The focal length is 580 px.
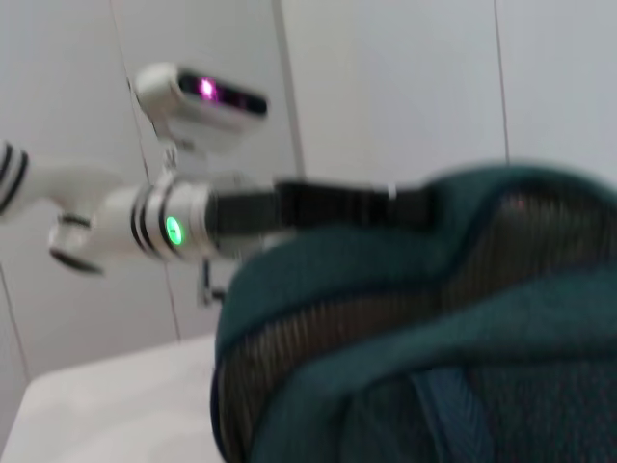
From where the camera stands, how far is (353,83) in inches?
41.17

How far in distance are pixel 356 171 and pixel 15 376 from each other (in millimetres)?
875

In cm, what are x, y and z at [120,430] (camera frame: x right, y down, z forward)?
(-16.8, 17.0, 50.9)

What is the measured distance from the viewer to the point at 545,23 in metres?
0.599

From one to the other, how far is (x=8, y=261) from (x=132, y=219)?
1.015 metres

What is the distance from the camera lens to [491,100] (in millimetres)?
700

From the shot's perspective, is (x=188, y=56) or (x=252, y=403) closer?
(x=252, y=403)

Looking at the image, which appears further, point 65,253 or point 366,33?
point 366,33

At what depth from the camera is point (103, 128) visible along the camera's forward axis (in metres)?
1.285

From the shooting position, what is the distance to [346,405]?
0.199 meters

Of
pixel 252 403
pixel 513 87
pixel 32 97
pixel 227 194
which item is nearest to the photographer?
pixel 252 403

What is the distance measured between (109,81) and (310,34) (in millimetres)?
453

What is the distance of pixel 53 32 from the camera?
1237mm

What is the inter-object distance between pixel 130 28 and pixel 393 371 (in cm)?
125.6

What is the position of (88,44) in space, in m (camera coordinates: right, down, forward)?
(-0.483, -0.402, 1.256)

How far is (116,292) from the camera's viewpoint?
130.5 cm

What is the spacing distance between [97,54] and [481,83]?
88.9 centimetres

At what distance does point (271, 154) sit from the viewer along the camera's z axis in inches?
54.25

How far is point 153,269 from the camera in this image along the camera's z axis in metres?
1.312

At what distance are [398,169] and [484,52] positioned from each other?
283 millimetres

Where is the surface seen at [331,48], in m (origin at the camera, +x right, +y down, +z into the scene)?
(0.030, -0.349, 1.106)

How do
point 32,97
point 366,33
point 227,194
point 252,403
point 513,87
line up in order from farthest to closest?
point 32,97, point 366,33, point 513,87, point 227,194, point 252,403

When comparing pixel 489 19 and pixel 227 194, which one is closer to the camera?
pixel 227 194
